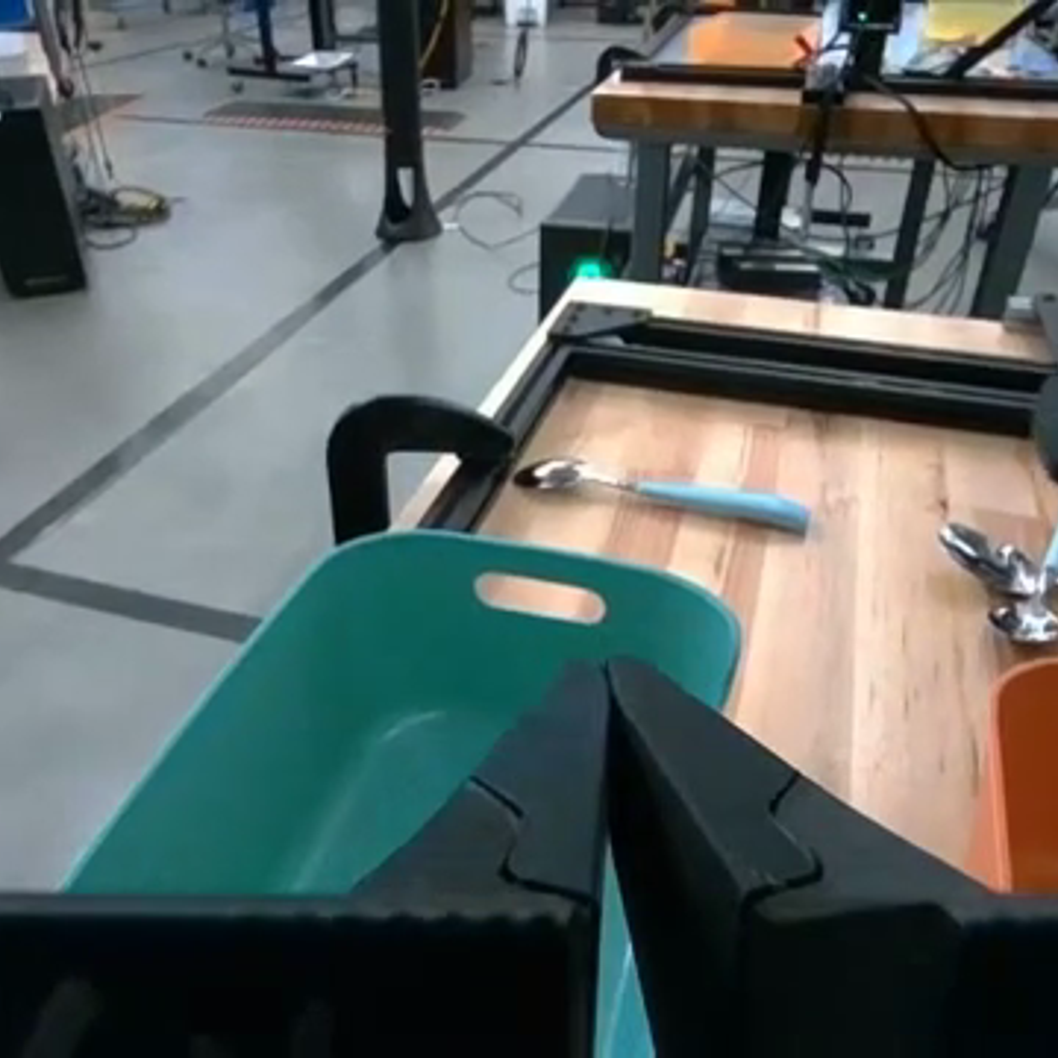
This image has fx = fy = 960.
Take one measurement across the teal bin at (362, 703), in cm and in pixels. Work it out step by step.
Real span ≈ 18.2 cm
Opposite edges: (100, 839), (648, 569)
Apparent span = sqrt((648 - 100)^2 + (839 - 569)^2) = 611 px
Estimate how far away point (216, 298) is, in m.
2.992
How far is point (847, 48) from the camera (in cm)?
152.7
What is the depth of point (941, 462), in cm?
53.7
